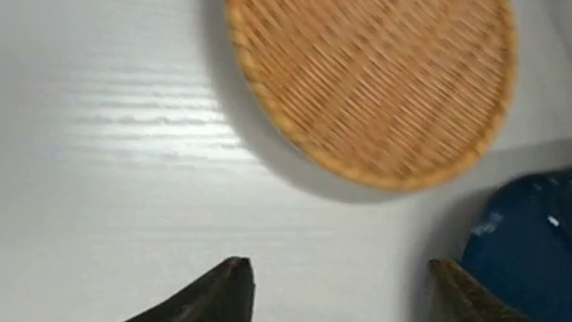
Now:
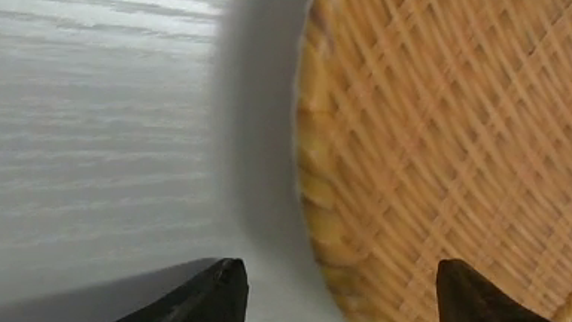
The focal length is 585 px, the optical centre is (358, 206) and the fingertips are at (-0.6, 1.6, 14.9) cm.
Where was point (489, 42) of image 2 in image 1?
out of view
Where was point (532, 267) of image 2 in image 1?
[427, 128]
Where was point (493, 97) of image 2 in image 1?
[377, 19]
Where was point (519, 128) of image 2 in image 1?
[403, 40]
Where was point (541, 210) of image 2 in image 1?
[430, 92]
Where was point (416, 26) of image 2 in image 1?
out of view
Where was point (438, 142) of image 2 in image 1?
[336, 40]
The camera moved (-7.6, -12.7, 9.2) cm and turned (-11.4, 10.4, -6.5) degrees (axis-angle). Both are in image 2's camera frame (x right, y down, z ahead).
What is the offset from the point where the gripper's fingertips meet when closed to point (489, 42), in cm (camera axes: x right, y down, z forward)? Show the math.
In image 1: out of view, so can't triangulate
Depth ≈ 18.7 cm
Right of the camera = (x − centre x) × depth ÷ focal length = (489 − 358) × 18.7 ÷ 585 = 4.2 cm
Down from the camera = (y − centre y) × depth ÷ focal length = (42 − 206) × 18.7 ÷ 585 = -5.2 cm
Offset = (right, down, depth) − fingertips = (4.2, -5.2, 18.7) − (-0.6, 1.6, 14.9) = (4.8, -6.8, 3.8) cm
Would the fingertips close on that exact spot? no
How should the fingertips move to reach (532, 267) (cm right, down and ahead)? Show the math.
In image 1: (427, 128)
Lens distortion: small
Without the rotation = (427, 128) rotated by (11.4, -10.4, 6.5) degrees = (337, 8)
Shift in y = 8 − 267 = -259 px
Pixels from centre = 8 − 206 = -198 px
Depth = (focal length × move down − pixels from centre × move ahead) ÷ shift = (585 × (-12.7) − (-198) × 9.2) ÷ (-259) = (-7429.5 − (-1821.6)) ÷ (-259) = -5607.9 ÷ (-259) = 21.7 cm
Right of the camera = (x − centre x) × depth ÷ focal length = (532 − 358) × 21.7 ÷ 585 = 6.5 cm
Down from the camera = (y − centre y) × depth ÷ focal length = (267 − 206) × 21.7 ÷ 585 = 2.3 cm
Offset = (right, down, depth) − fingertips = (6.5, 2.3, 21.7) − (-0.6, 1.6, 14.9) = (7.1, 0.7, 6.8) cm
Would the fingertips close on that exact spot? no
